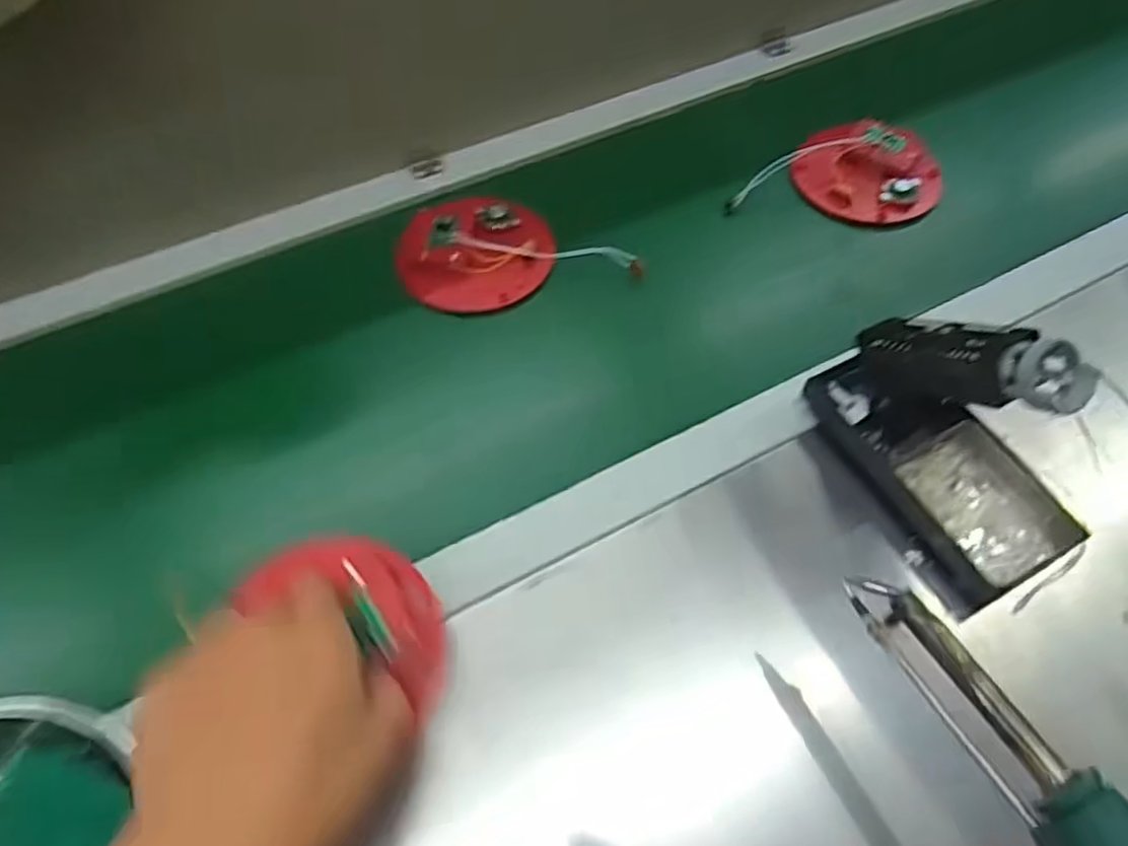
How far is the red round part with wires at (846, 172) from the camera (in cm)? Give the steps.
Edges: (746, 183), (939, 200)
True size ~ 16.9 cm
Size in the image = sqrt((939 - 746)**2 + (200 - 183)**2) = 194 px
Focal length ~ 710 px
Depth = focal length * true size / size in the image = 710 * 16.9 / 194 = 61.9 cm
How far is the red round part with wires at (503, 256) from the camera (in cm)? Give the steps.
Edges: (420, 303), (629, 252)
True size ~ 17.2 cm
Size in the image = sqrt((629 - 420)**2 + (303 - 252)**2) = 215 px
Depth = focal length * true size / size in the image = 710 * 17.2 / 215 = 56.8 cm
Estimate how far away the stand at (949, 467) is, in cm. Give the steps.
Edges: (892, 317), (1062, 557)
True size ~ 16.8 cm
Size in the image = sqrt((1062 - 892)**2 + (557 - 317)**2) = 294 px
Depth = focal length * true size / size in the image = 710 * 16.8 / 294 = 40.6 cm
